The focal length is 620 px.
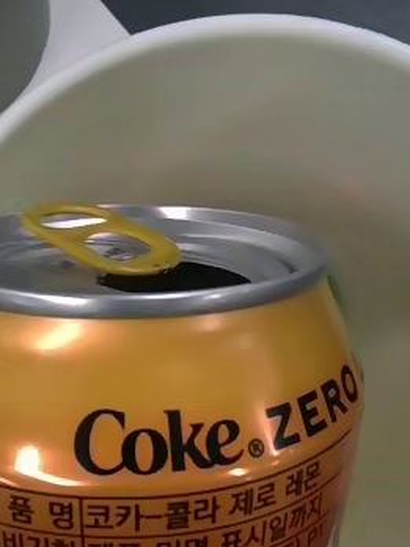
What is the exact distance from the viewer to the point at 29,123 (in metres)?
0.203

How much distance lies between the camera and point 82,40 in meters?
0.453

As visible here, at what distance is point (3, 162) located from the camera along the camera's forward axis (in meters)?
0.207

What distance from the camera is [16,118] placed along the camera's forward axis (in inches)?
7.79

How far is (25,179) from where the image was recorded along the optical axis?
22.1cm
